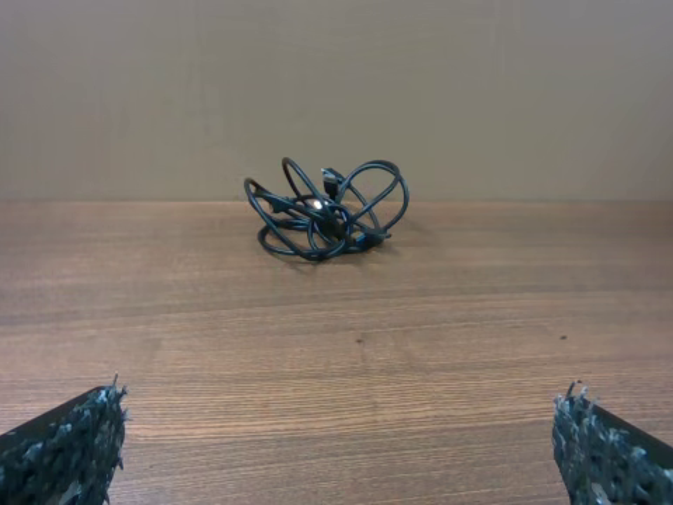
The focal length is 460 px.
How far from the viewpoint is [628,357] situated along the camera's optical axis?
0.37 metres

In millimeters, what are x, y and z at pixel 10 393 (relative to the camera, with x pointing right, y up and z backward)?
(-222, -96, -312)

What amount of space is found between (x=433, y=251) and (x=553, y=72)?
0.29 m

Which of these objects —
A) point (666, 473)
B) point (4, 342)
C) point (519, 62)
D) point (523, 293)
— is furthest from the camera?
point (519, 62)

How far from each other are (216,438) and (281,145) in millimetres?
402

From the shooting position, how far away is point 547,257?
0.52m

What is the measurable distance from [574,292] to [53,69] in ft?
2.04

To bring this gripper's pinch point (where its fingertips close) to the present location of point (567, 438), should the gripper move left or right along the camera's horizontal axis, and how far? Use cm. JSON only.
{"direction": "right", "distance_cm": 4.6}

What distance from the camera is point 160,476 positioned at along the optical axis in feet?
0.87

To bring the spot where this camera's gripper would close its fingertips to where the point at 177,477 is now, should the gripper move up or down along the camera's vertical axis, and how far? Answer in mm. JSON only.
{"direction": "down", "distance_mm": 96}

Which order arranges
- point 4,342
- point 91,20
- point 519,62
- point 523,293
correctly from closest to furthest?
point 4,342 < point 523,293 < point 91,20 < point 519,62

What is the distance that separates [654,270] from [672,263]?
0.04 meters

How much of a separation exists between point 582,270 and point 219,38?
1.598 ft

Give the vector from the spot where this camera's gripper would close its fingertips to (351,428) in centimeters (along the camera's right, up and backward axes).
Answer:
(0.9, -8.2, -20.4)

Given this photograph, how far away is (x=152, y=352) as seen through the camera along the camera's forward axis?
354mm

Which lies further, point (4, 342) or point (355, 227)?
point (355, 227)

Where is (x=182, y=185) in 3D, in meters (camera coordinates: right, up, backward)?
(-0.204, 0.089, -0.610)

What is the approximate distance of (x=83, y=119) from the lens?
1.827 ft

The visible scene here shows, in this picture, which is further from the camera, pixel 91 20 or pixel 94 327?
pixel 91 20

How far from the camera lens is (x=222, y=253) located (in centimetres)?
49.6

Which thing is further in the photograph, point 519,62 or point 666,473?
point 519,62

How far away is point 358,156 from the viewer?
614 millimetres

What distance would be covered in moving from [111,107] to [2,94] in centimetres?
12.0

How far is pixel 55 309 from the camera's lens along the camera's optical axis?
397 mm

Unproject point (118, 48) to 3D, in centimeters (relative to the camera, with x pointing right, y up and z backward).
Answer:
(-24.8, 23.3, -52.1)

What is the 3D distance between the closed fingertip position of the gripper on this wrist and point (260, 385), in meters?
0.25

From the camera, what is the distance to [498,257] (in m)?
0.51
